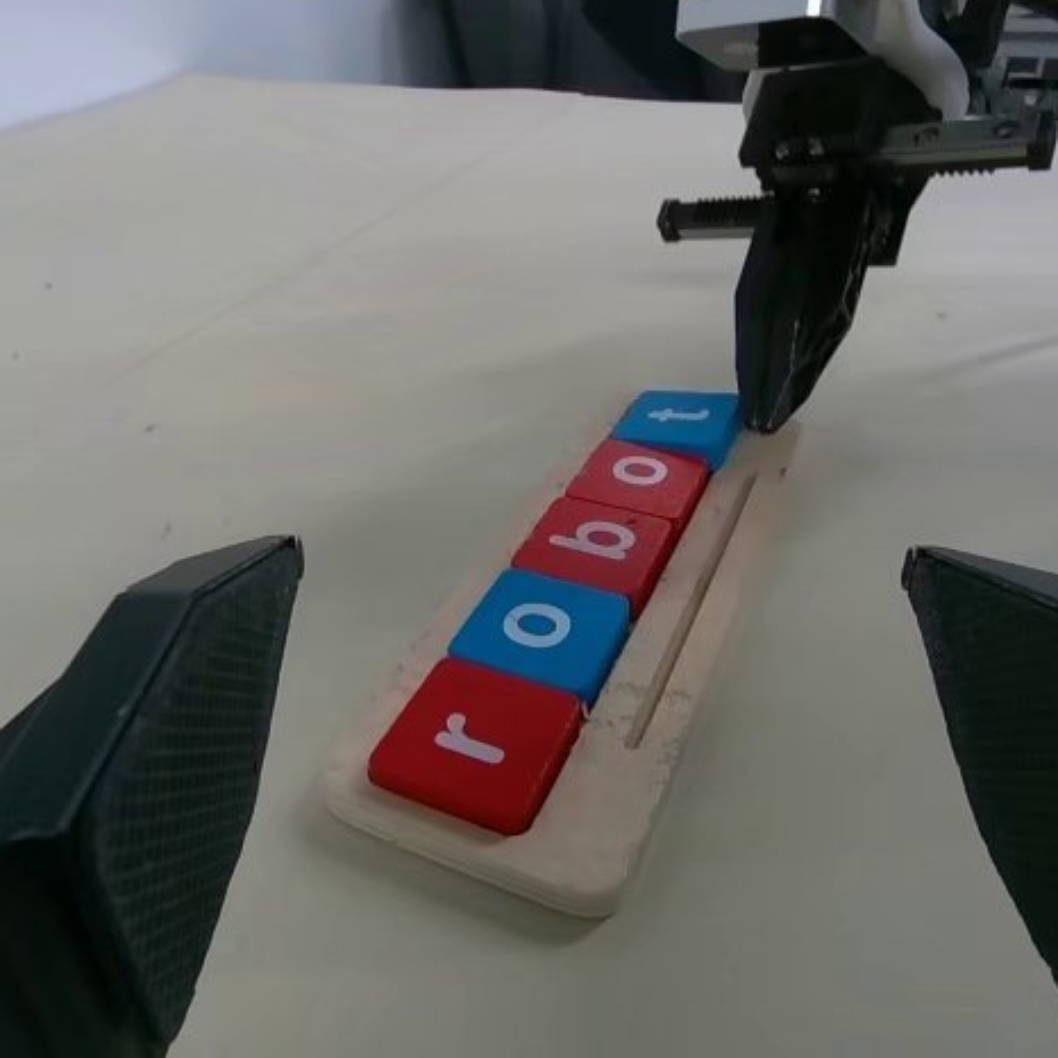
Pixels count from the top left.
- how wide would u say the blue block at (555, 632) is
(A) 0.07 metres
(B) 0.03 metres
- B
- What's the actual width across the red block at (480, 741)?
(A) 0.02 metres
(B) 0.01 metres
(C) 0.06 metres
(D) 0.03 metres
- D
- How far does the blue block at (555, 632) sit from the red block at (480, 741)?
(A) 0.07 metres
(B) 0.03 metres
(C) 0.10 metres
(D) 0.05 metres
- B
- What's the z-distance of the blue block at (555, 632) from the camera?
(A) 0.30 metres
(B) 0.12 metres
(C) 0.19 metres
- C
